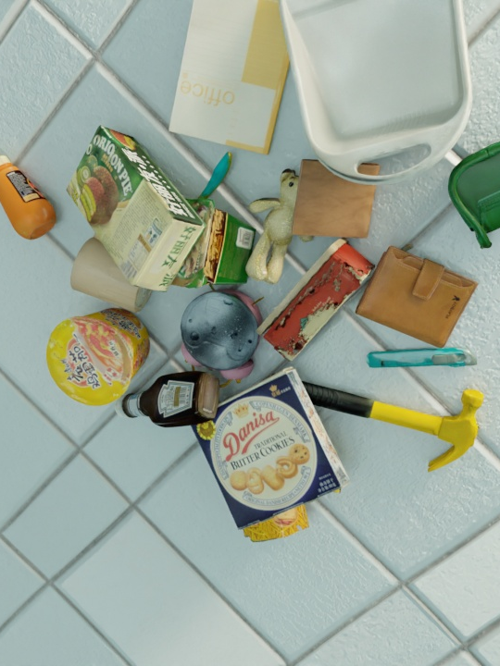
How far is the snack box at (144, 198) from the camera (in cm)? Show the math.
Edge pixels: (84, 152), (180, 268)
Real span parallel to the image plane ≈ 20.5 cm
Span in the image = √((180 − 84)² + (268 − 152)²) = 151 px
Focal length ≈ 850 px
Distance from the camera = focal length × real span ÷ span in the image = 850 × 20.5 ÷ 151 = 115.4 cm
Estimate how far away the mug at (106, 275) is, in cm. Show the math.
Edge pixels: (79, 249), (141, 309)
Real span parallel to the image plane ≈ 12.7 cm
Span in the image = √((141 − 79)² + (309 − 249)²) = 86 px
Distance from the camera = focal length × real span ÷ span in the image = 850 × 12.7 ÷ 86 = 125.5 cm
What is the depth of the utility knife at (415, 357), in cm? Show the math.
Edge pixels: (367, 358), (474, 357)
Real span parallel to the image plane ≈ 14.9 cm
Span in the image = √((474 − 367)² + (358 − 357)²) = 107 px
Distance from the camera = focal length × real span ÷ span in the image = 850 × 14.9 ÷ 107 = 118.4 cm
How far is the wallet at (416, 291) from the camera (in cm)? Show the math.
Edge pixels: (370, 277), (461, 315)
Real span parallel to the image plane ≈ 13.1 cm
Span in the image = √((461 − 370)² + (315 − 277)²) = 99 px
Distance from the camera = focal length × real span ÷ span in the image = 850 × 13.1 ÷ 99 = 112.5 cm
